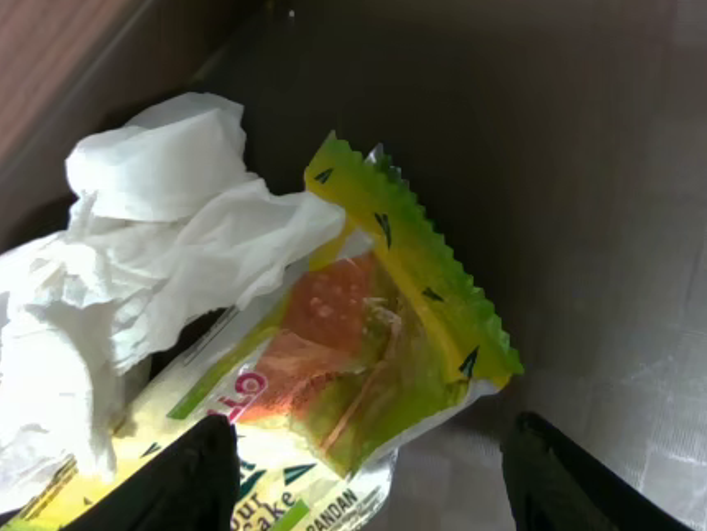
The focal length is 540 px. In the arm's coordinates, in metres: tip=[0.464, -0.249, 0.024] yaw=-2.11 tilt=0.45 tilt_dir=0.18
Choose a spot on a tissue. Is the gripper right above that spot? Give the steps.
Tissue: pixel (181, 242)
Spot straight below the gripper: (374, 419)
Offset right in the image ≈ -0.034 m
Offset up in the image ≈ 0.034 m
Image right, in the arm's axes = (cos(yaw), sin(yaw)) = (cos(-2.11), sin(-2.11)) = (-0.513, -0.858)
Image up, in the arm's axes = (-sin(yaw), cos(yaw)) = (0.858, -0.513)
Move = offset right × image right + offset up × image up = -0.034 × (-0.513, -0.858) + 0.034 × (0.858, -0.513) = (0.047, 0.012) m
Target = tip + move = (0.464, -0.249) + (0.047, 0.012) = (0.511, -0.237) m
Length of the move = √(0.047² + 0.012²) = 0.049 m
Lined up (within 0.02 m)? 0.049 ≥ 0.02, so no
